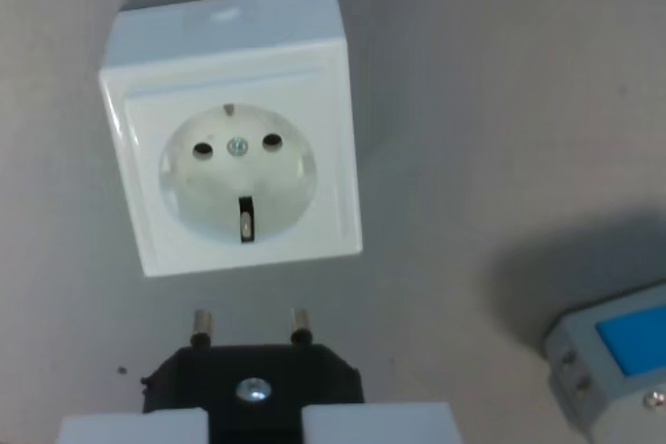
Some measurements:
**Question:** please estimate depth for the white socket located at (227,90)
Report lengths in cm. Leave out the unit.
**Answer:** 19.7

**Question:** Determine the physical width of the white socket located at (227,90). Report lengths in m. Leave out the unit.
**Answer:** 0.059

